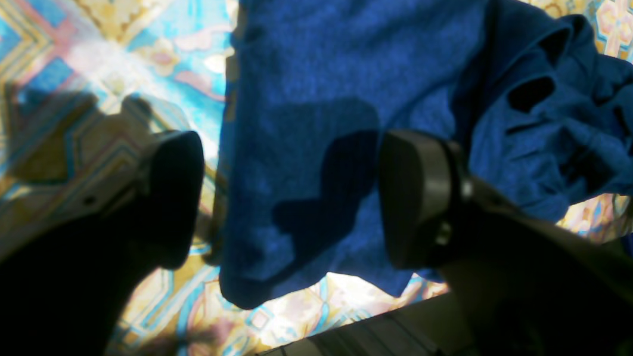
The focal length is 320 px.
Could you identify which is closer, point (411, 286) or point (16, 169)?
point (16, 169)

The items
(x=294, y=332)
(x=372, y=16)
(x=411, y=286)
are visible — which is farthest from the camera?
(x=411, y=286)

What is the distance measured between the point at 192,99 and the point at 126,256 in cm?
7.3

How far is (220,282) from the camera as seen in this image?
152 mm

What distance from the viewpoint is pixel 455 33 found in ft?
0.58

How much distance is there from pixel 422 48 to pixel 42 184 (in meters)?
0.18

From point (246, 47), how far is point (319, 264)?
0.11m

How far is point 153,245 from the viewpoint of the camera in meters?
0.08

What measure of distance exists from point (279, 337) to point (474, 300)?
13.5 cm

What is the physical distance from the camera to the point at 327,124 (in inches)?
5.65

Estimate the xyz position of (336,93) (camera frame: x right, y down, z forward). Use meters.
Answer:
(0.009, -0.037, 0.143)

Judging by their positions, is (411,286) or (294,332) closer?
(294,332)

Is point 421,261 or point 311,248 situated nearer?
point 421,261

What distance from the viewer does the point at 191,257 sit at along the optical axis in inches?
5.72

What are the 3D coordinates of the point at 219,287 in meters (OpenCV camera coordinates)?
(-0.046, 0.052, 0.153)

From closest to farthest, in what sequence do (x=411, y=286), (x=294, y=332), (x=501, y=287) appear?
(x=501, y=287), (x=294, y=332), (x=411, y=286)

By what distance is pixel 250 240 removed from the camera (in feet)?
0.47

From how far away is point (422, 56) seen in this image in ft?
0.57

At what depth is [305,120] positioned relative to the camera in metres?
0.14

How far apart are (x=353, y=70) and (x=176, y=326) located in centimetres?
14.5

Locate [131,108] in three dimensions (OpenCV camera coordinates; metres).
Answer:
(-0.071, -0.026, 0.120)

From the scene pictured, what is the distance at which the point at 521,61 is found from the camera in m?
0.18
